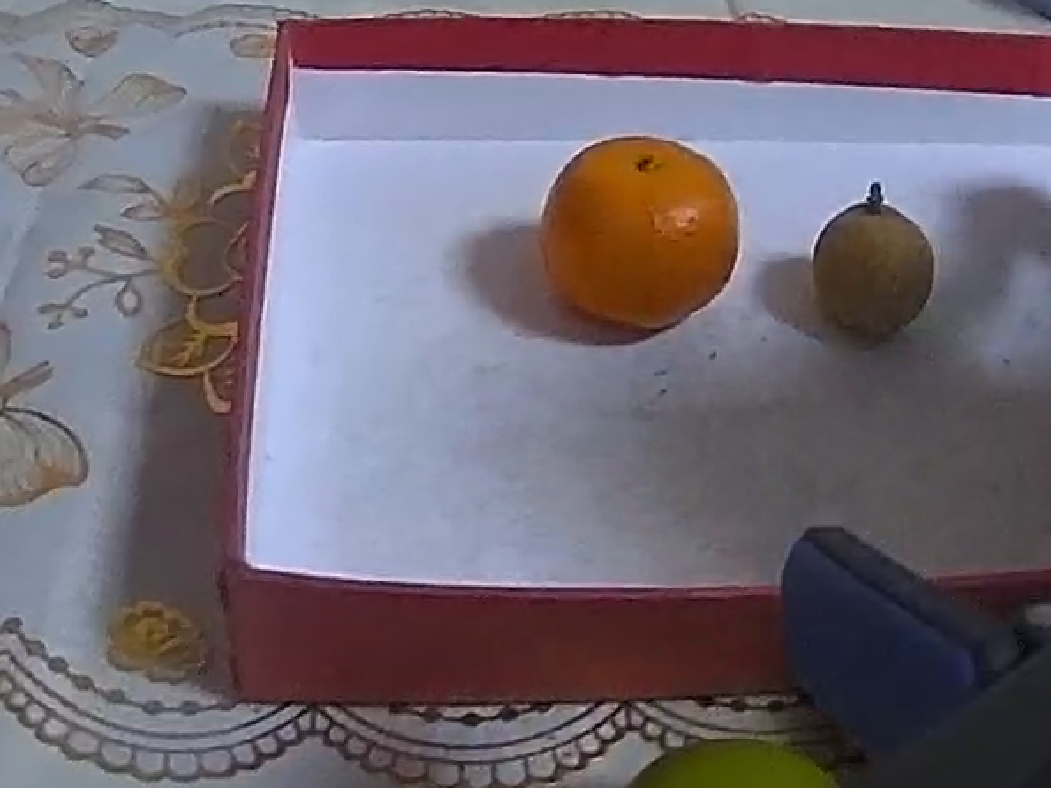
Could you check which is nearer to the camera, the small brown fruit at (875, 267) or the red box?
the small brown fruit
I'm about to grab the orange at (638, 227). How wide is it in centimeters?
4 centimeters
